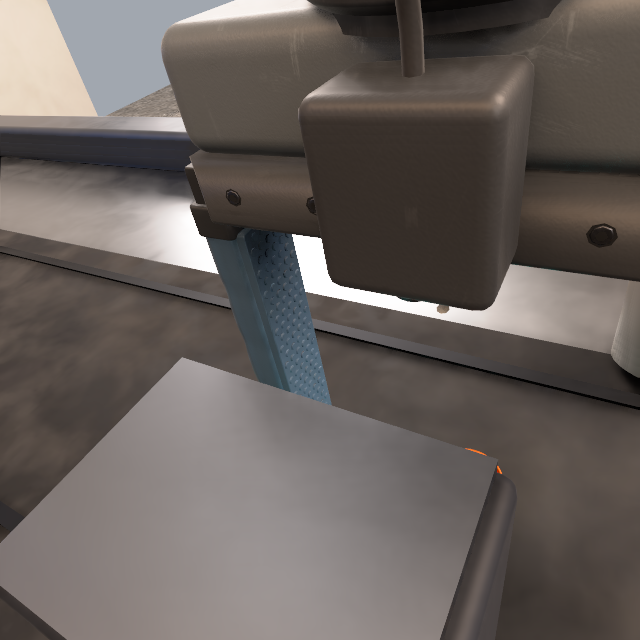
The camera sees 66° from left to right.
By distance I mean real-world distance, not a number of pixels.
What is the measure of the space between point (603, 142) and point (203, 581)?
0.103 m

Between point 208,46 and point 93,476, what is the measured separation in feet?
0.325

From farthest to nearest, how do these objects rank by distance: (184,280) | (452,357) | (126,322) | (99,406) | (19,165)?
1. (19,165)
2. (184,280)
3. (126,322)
4. (99,406)
5. (452,357)

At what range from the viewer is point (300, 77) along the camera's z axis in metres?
0.095

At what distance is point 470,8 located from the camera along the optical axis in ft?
0.233

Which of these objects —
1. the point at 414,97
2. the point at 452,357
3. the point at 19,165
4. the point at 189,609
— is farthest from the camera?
the point at 19,165

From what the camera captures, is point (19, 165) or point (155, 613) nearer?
point (155, 613)

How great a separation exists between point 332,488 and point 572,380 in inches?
7.70

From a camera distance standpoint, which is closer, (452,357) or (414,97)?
(414,97)

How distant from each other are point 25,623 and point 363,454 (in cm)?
19.4

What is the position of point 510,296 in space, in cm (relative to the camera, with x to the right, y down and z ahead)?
(12.7, -1.6, 33.0)

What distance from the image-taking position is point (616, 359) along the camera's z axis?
0.839ft

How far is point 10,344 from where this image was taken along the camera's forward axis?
0.369 m

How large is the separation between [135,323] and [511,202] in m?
0.330

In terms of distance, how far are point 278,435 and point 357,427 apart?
19 mm

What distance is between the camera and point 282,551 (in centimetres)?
9.6

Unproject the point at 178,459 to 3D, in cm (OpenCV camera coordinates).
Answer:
(-3.3, 3.3, 11.7)

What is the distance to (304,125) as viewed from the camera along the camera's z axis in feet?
0.251

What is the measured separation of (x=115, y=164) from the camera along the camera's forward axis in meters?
0.653

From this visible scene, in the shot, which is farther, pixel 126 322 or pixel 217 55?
pixel 126 322

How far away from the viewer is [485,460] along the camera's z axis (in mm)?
103

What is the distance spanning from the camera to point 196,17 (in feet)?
0.349

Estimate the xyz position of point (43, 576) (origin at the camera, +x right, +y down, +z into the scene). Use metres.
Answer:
(-0.056, 0.052, 0.100)
